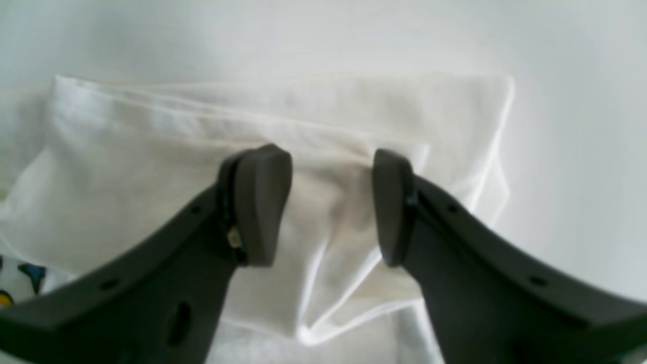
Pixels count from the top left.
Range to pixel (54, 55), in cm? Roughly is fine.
15
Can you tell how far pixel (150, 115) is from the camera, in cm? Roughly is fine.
12
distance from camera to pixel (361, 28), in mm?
151
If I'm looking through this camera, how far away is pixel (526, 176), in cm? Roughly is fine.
16
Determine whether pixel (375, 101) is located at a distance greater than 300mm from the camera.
nope
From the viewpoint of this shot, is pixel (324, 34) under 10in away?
yep
